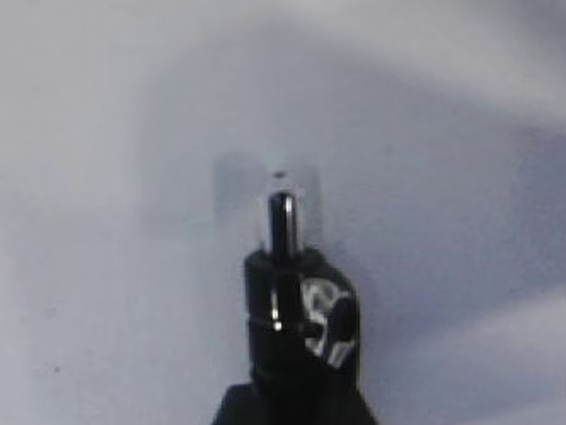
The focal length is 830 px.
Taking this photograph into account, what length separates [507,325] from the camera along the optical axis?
122mm

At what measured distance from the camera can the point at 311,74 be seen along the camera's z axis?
113mm

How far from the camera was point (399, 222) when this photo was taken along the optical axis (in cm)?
11.8

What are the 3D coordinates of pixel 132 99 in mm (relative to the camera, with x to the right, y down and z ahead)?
(-20, -15, 115)

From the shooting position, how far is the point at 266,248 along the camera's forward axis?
12.0 cm

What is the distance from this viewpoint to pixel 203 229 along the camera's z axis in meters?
0.120

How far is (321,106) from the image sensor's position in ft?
0.374

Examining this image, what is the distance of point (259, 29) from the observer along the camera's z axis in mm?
111

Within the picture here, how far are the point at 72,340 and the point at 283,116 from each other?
4.6 cm

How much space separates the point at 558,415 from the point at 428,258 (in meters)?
0.032

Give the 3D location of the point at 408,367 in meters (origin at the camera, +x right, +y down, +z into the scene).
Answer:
(0.019, 0.023, 0.124)

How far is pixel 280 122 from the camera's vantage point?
0.115 metres

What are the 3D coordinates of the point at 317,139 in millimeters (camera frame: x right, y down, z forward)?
(5, -10, 115)

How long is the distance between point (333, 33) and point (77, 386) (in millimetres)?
65

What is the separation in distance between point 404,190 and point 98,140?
4.3 centimetres

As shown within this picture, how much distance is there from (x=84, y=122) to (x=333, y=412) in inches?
2.03

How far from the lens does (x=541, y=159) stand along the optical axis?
0.377 feet
